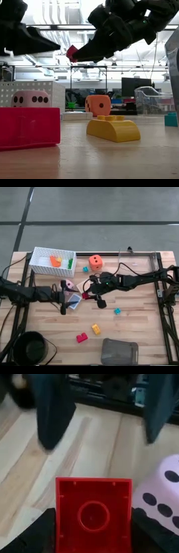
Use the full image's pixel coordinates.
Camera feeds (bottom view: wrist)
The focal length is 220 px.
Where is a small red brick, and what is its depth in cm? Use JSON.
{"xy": [92, 517], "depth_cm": 9.3}
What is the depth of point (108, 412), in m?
0.454
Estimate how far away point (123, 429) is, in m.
0.417
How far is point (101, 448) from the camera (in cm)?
37.2
